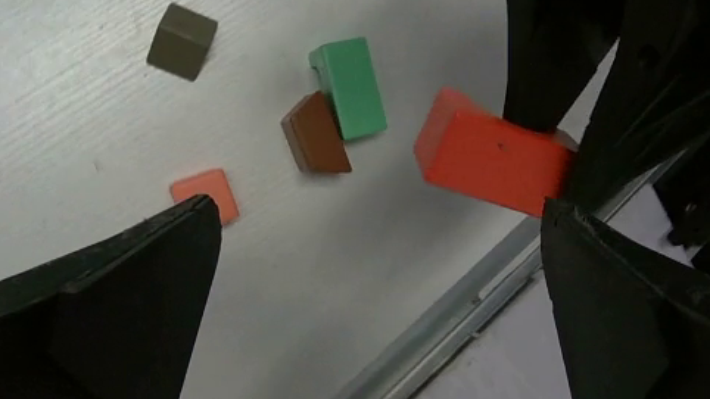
Prompt: If the orange cube @ 211,183 is struck on the side facing toward the red painted wooden block @ 476,155, which way does it get knocked from the camera's view, left or right?
Response: Left.

Prompt: In a nearest-first ordering of the red painted wooden block @ 476,155 and the orange cube @ 211,183 by distance from the camera, would placing the orange cube @ 211,183 first be correct or wrong?
Response: Wrong.

Prompt: For someone opposite the camera, to bring the orange cube @ 211,183 closer to the red painted wooden block @ 476,155, should I say move it to your right or left?
Response: Left.

Prompt: Which of the orange cube @ 211,183 or the red painted wooden block @ 476,155 could a straight wire from the camera reach only using the longer length?
Response: The orange cube.

